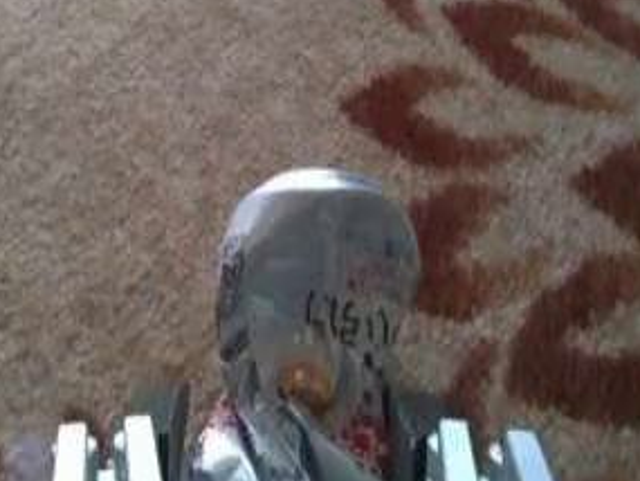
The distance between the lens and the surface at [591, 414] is 23.1 centimeters.
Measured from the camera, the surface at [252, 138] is 27.5 centimeters away.
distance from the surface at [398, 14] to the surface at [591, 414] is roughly 15.0 centimeters
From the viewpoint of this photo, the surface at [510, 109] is 29.5 centimeters away.
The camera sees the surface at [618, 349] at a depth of 24.4 centimeters.
